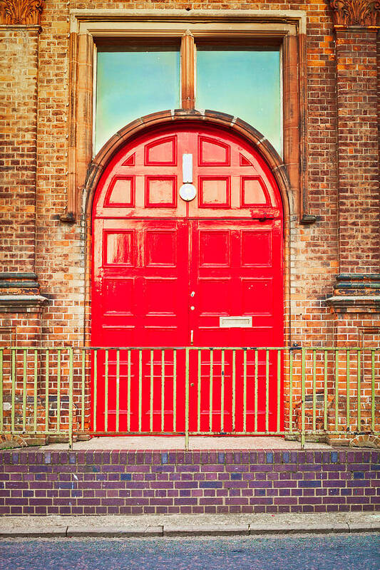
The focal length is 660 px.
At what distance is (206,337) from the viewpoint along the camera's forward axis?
8.51 metres

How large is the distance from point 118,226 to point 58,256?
0.86 m

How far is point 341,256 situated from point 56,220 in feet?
11.8

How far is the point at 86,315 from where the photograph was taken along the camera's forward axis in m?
8.30

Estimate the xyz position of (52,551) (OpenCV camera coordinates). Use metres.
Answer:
(-1.16, 2.24, 5.55)

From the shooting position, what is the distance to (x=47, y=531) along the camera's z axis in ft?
19.5

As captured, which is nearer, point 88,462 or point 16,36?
point 88,462

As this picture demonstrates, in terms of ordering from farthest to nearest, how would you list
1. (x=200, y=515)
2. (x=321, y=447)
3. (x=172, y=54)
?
1. (x=172, y=54)
2. (x=321, y=447)
3. (x=200, y=515)

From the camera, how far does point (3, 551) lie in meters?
5.55

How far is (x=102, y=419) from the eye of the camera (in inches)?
330

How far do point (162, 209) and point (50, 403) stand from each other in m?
2.84

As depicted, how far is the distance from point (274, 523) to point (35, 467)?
2330 mm

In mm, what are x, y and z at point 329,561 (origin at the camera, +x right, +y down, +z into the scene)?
(1117, 2209, 5289)

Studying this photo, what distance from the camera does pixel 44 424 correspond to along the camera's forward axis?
311 inches

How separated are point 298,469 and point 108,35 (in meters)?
5.85

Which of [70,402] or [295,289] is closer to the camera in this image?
[70,402]

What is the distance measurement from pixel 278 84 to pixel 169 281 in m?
3.00

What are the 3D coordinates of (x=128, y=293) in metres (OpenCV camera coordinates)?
(-0.79, 0.12, 8.55)

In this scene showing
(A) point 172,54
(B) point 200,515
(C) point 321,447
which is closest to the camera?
(B) point 200,515

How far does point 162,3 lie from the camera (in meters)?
8.49

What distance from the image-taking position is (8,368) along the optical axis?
26.1 ft

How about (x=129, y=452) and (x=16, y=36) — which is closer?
(x=129, y=452)

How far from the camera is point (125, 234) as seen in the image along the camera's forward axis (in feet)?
28.2
